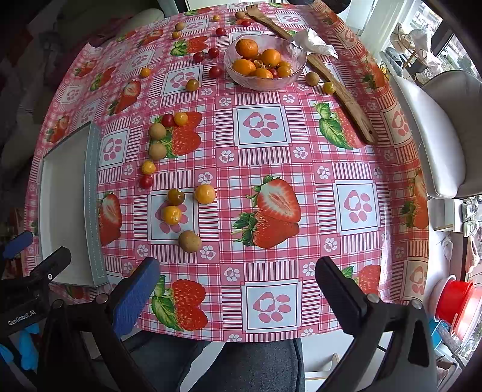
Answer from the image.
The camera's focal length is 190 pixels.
<question>Does the brown kiwi-like berry at pixel (189, 241) measure less than 10 mm from side to side? (yes/no)</question>
<answer>No.</answer>
